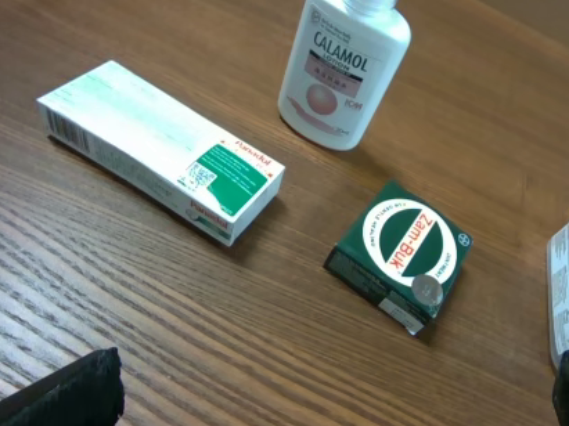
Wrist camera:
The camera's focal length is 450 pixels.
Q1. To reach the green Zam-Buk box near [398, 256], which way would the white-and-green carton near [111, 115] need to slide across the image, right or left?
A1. Right.

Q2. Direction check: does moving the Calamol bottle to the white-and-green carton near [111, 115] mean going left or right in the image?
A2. Left.

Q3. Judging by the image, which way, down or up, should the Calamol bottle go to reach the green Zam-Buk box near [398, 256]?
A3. Down.

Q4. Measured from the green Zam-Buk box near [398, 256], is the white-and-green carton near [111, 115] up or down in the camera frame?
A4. Up.

